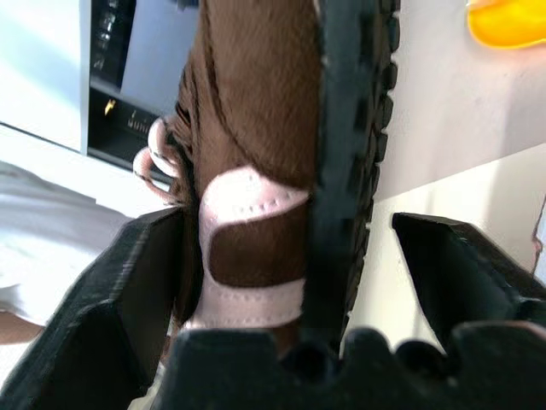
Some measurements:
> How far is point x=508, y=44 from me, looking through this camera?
28.1 centimetres or so.
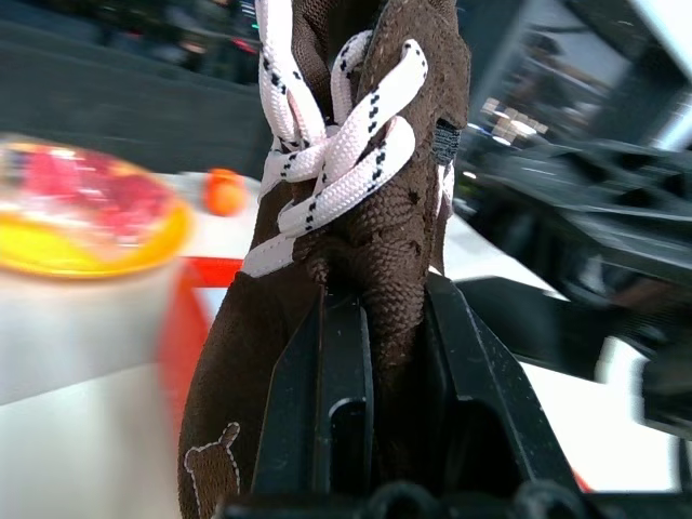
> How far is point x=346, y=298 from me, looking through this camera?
7.3 centimetres or so.
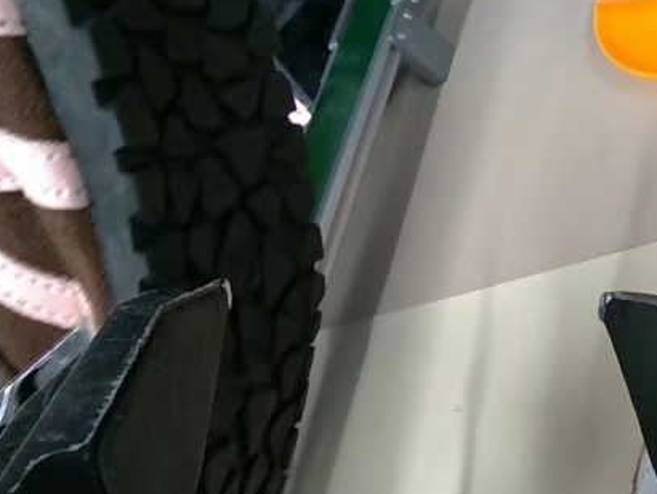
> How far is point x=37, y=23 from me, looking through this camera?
9.3 centimetres or so.
